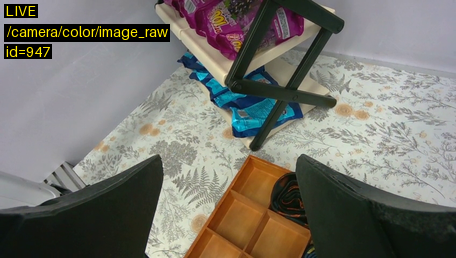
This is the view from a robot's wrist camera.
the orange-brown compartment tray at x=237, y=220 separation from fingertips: 35.8 cm
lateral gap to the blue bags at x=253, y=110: right: 5.5 cm
